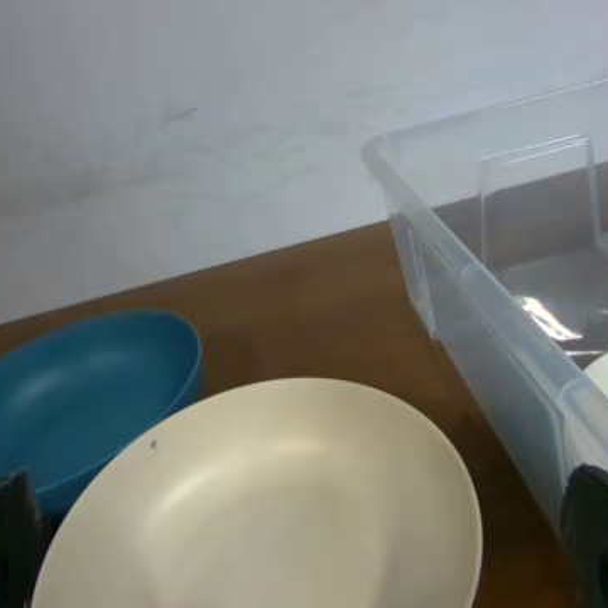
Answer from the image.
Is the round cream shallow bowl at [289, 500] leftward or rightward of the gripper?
left

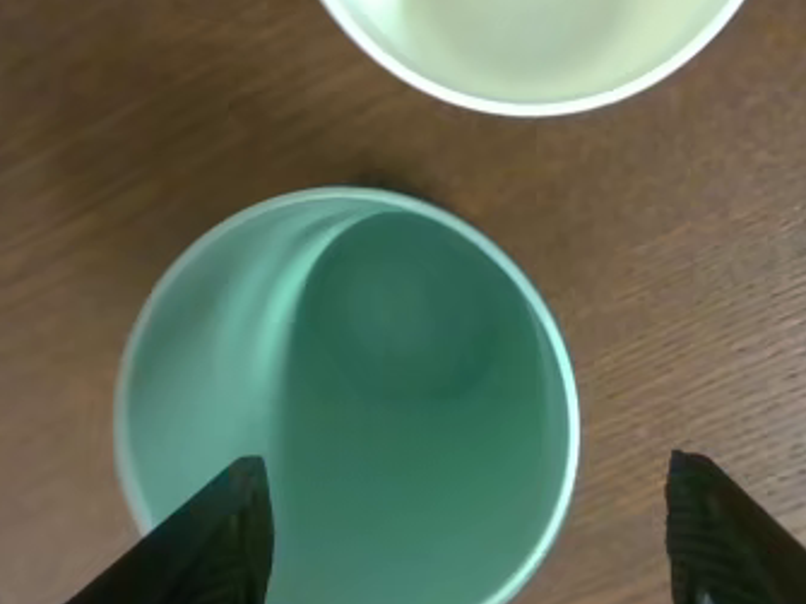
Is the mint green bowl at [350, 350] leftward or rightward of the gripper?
left

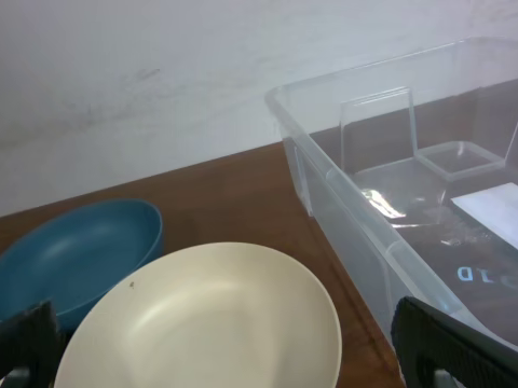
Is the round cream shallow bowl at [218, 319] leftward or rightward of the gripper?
left

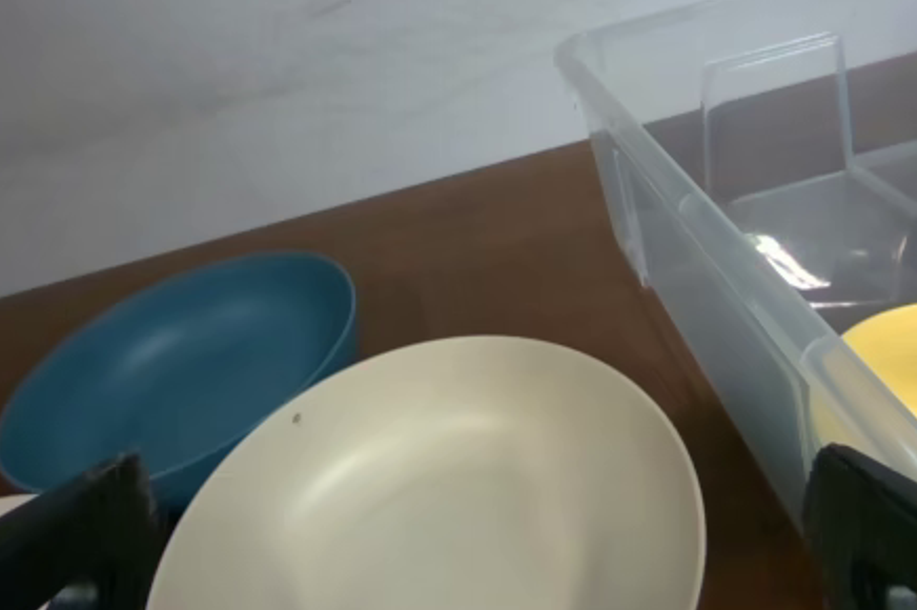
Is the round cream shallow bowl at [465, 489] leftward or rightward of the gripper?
left

